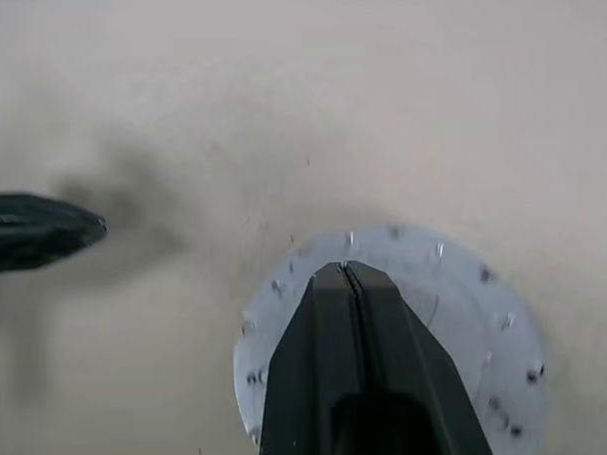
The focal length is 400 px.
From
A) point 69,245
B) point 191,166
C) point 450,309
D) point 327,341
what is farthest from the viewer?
point 191,166

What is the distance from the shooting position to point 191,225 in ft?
0.667

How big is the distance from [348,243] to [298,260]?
0.017 meters

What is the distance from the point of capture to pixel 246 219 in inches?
7.89

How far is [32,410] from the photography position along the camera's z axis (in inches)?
6.57

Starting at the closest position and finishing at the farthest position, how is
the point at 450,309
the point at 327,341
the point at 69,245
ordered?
the point at 327,341 < the point at 450,309 < the point at 69,245

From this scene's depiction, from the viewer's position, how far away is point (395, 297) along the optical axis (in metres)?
0.071

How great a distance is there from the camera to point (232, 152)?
0.230 metres

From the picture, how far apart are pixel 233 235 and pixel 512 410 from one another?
0.138 meters

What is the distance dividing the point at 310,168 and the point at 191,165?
7.2 cm

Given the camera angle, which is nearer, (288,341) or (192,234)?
(288,341)

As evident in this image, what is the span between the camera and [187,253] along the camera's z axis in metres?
0.193

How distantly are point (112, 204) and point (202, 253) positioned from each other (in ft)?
0.231

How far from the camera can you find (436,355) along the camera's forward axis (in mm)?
64

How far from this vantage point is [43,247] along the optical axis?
15.5cm

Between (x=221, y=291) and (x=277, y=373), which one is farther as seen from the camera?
(x=221, y=291)

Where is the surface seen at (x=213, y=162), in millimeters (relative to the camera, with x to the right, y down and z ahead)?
(-52, -38, 228)

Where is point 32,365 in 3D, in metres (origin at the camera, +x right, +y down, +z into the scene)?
(-0.125, 0.064, 0.177)

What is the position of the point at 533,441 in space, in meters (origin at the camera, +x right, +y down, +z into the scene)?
(0.059, 0.055, 0.100)

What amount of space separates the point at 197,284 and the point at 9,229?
0.077 metres

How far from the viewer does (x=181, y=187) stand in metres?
0.220

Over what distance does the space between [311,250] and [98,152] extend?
0.192 metres

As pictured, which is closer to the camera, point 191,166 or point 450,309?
point 450,309
